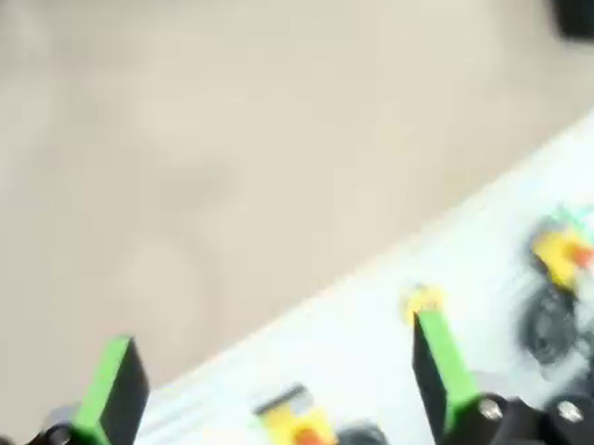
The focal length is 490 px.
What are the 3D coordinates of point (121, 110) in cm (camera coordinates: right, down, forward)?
(-13.1, -8.3, 34.8)

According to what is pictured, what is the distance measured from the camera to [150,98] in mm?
354

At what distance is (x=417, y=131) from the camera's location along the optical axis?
1.476ft

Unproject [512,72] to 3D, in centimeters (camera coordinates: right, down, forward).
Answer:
(23.3, -15.7, 48.0)

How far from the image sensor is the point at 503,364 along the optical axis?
0.804 meters

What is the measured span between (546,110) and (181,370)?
47.7 centimetres

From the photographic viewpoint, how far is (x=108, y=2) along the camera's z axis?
12.74 inches

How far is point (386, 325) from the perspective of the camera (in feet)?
2.211

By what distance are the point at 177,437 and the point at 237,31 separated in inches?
19.66

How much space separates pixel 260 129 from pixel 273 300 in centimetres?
15.0

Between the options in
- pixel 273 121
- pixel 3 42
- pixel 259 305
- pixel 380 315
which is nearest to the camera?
pixel 3 42

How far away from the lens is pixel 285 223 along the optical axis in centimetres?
42.2

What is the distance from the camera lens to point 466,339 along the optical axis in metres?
0.748

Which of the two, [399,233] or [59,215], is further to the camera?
[399,233]

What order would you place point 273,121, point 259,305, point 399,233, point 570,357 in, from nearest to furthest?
point 273,121 < point 259,305 < point 399,233 < point 570,357

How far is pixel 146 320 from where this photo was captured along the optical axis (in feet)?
1.294

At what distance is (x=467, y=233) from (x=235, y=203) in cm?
41.8

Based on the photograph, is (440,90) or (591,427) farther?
(440,90)

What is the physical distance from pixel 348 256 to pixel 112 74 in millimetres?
259

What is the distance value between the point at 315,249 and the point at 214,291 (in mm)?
96

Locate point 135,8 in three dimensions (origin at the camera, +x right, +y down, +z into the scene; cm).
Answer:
(-12.0, -15.9, 33.2)

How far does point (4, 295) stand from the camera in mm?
343

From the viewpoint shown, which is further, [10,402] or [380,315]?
[380,315]
